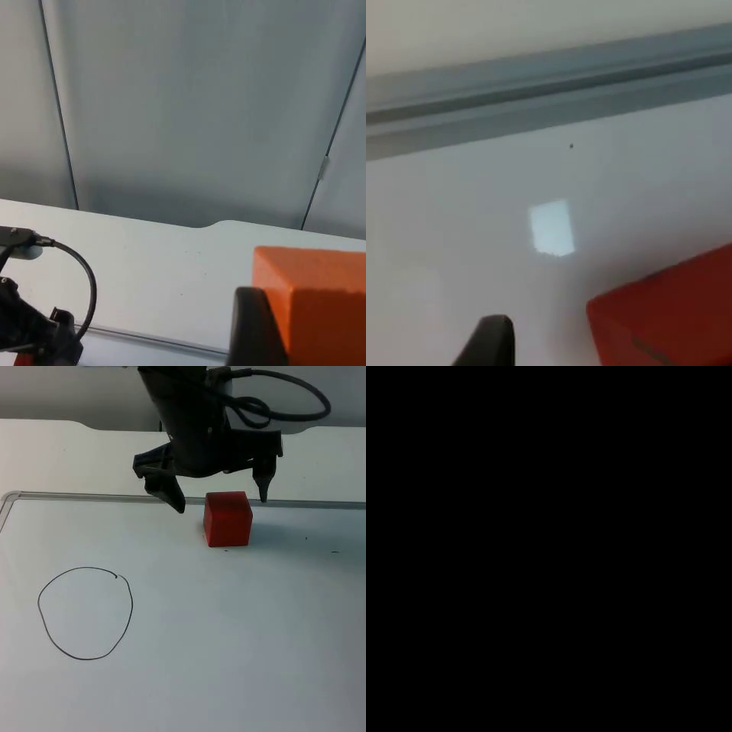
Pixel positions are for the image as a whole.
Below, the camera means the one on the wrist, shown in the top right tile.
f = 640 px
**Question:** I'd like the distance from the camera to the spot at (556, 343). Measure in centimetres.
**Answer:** 16.3 centimetres

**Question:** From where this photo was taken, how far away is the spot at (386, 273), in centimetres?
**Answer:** 14.9 centimetres

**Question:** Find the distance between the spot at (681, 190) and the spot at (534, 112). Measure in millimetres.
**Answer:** 45 millimetres

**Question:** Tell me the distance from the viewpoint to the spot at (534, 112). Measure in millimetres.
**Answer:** 158 millimetres

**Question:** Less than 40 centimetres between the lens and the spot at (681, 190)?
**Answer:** yes

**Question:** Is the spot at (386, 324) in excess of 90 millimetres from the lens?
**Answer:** yes

